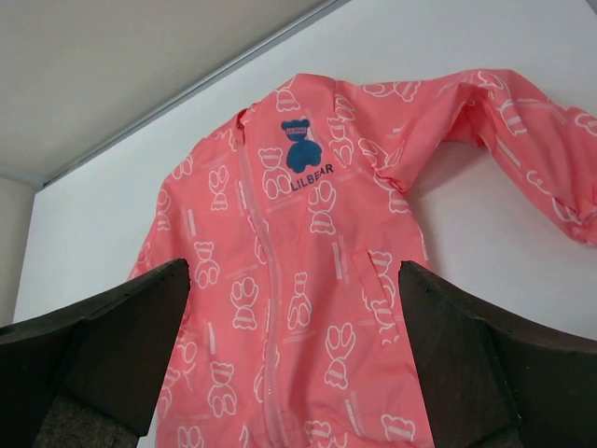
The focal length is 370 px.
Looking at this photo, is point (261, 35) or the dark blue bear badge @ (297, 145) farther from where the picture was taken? Point (261, 35).
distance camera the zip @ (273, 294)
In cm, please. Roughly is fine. 45 cm.
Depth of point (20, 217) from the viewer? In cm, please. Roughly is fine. 86 cm.
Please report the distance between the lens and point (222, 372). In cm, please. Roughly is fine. 46 cm.
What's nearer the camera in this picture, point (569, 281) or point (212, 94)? Point (569, 281).
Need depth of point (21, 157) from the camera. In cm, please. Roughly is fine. 84 cm.
